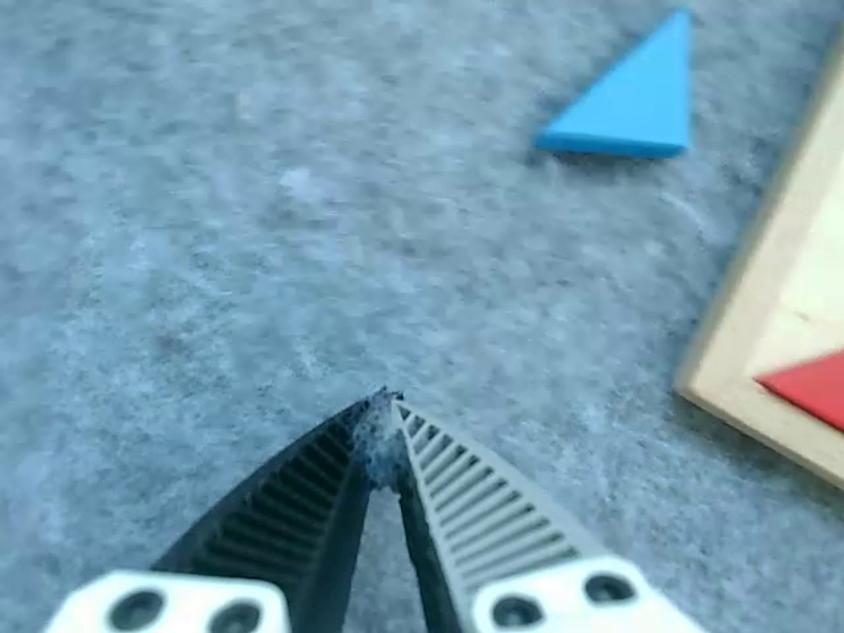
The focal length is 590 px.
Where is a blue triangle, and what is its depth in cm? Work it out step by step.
Pixel: (633, 99)
Endpoints: (605, 72), (677, 153)
Size in pixels = sqrt((677 - 605)^2 + (153 - 72)^2) = 108 px
True size ≈ 2.4 cm
Depth = focal length * true size / size in pixels = 590 * 2.4 / 108 = 13.1 cm
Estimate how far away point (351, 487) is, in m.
0.105
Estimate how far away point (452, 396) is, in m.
0.131
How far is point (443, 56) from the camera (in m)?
0.137
